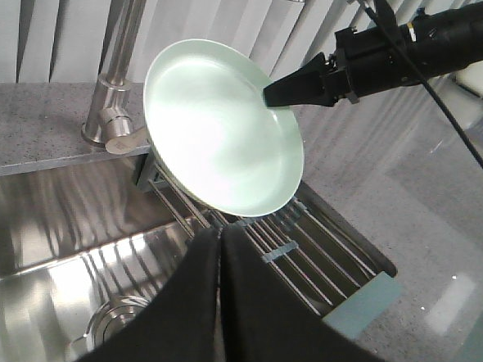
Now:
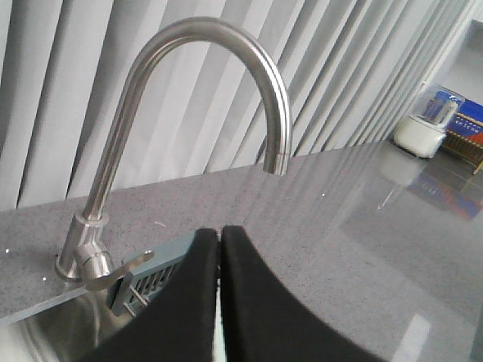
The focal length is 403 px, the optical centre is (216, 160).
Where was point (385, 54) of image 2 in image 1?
out of view
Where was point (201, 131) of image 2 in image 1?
[238, 31]
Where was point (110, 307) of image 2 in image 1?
[136, 183]
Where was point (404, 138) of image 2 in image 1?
[467, 76]
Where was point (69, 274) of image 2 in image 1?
[95, 139]
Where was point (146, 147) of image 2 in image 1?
[178, 40]
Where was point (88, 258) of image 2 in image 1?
[110, 120]
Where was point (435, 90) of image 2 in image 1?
out of view
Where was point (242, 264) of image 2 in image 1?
on the gripper
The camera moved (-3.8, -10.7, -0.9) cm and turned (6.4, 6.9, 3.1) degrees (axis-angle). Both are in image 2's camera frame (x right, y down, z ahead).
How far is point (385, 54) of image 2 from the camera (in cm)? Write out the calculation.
Same point in image 1: out of view, so can't triangulate
Depth ≈ 138.3 cm
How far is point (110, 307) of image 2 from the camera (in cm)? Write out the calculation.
Same point in image 1: (136, 183)
Lens distortion: small
Corrected for the turn = (136, 183) rotated by (-6.4, -6.9, -3.1) degrees = (85, 236)
Shift in y = 236 - 307 = -71 px
Pixels from centre = 236 - 160 = 76 px
Depth = (focal length × move down - pixels from centre × move ahead) / shift = (403 × (-10.7) - 76 × (-0.9)) / (-71) = (-4312.1 - (-68.4)) / (-71) = -4243.7 / (-71) = 59.8 cm
